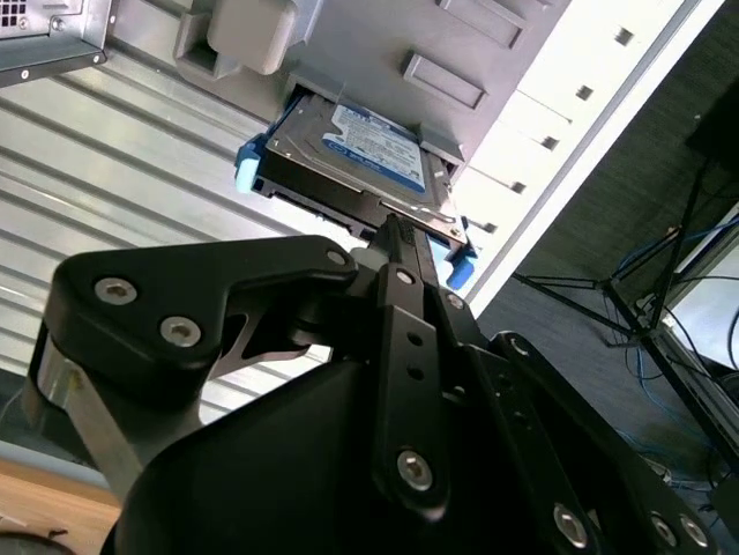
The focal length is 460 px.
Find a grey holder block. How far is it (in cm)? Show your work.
Position in the image: (422, 72)
Edge pixels: (406, 64), (481, 102)
Apparent size = √((481 − 406)² + (102 − 64)²) = 84 px
Real size ≈ 5.7 cm
Distance = focal length × real size ÷ apparent size = 460 × 5.7 ÷ 84 = 31.2 cm
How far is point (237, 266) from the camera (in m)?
0.09
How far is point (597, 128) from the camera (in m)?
0.33
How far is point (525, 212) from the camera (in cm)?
36.9
